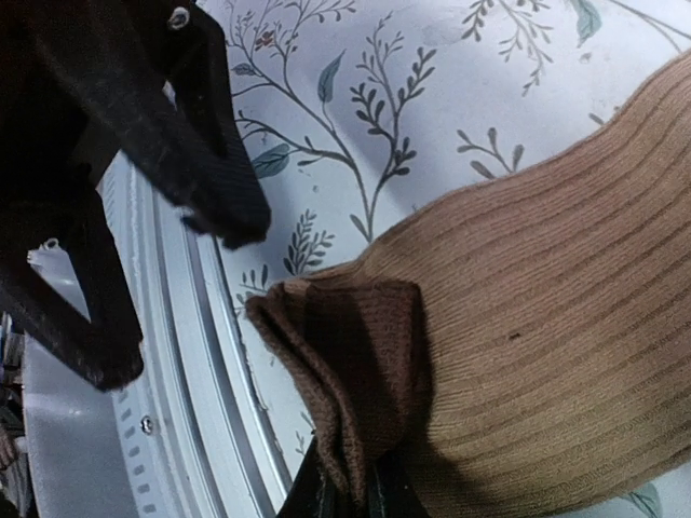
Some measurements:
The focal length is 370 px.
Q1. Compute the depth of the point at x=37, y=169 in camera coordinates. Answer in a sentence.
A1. I'd say 8.6 cm.

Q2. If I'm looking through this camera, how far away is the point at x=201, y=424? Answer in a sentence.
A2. I'd say 13.9 cm.

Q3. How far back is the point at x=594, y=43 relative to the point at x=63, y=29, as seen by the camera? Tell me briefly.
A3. About 4.1 cm further away.

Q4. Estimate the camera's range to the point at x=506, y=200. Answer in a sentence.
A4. That's 8.7 cm.

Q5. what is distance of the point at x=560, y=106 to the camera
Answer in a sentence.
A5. I'd say 8.9 cm.

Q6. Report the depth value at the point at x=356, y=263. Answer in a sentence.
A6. I'd say 10.8 cm.

